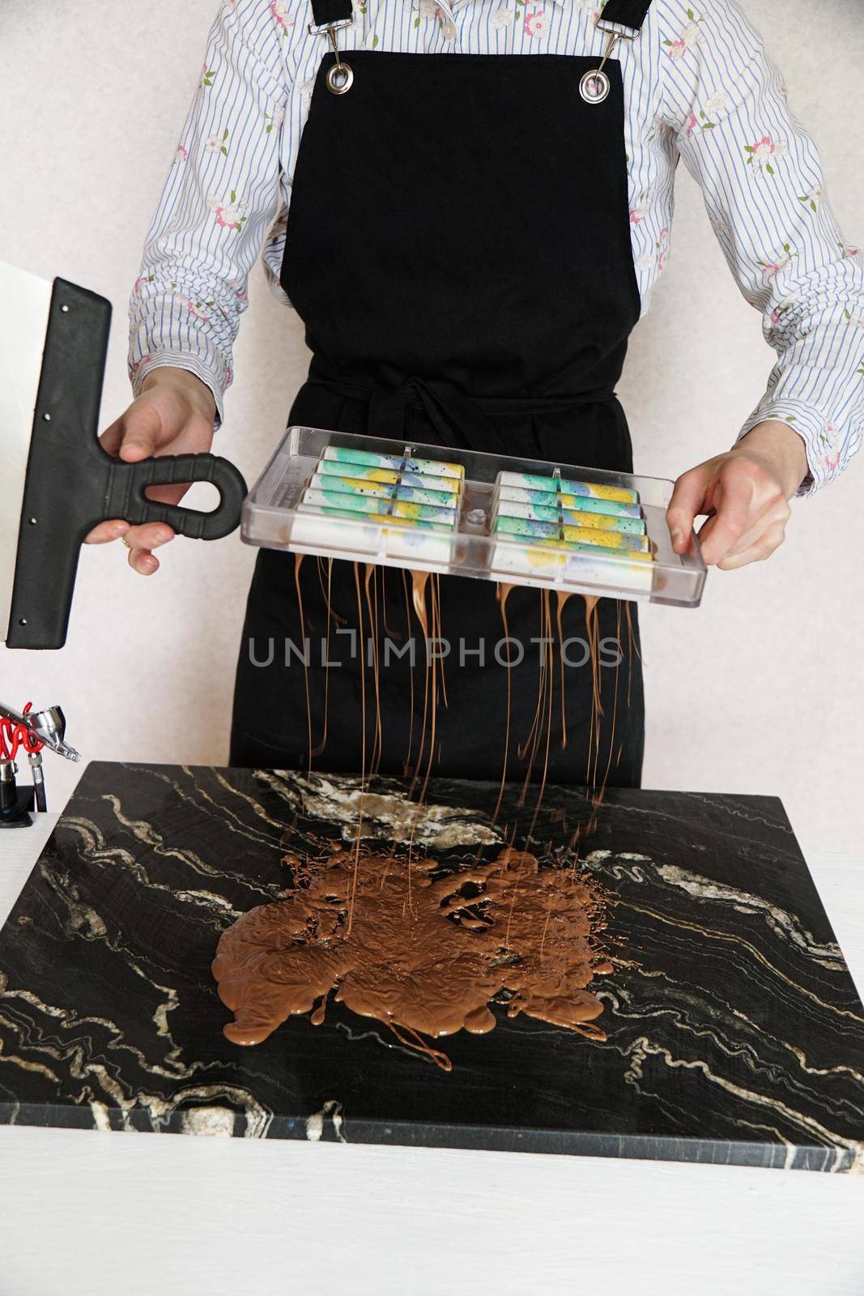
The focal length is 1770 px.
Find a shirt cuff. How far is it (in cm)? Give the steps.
Pixel: (809, 436)
Edges: (768, 399), (835, 476)
Apparent size = √((835 - 768)² + (476 - 399)²) = 102 px
True size ≈ 6.8 cm
Depth = focal length × true size / apparent size = 1770 × 6.8 / 102 = 118.0 cm
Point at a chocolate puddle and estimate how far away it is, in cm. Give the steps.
Pixel: (414, 948)
Edges: (216, 956), (593, 936)
Apparent size = √((593 - 216)² + (956 - 936)²) = 378 px
True size ≈ 23.0 cm
Depth = focal length × true size / apparent size = 1770 × 23.0 / 378 = 107.7 cm
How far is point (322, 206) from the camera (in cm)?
126.7
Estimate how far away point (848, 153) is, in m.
1.65
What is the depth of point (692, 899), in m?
1.15
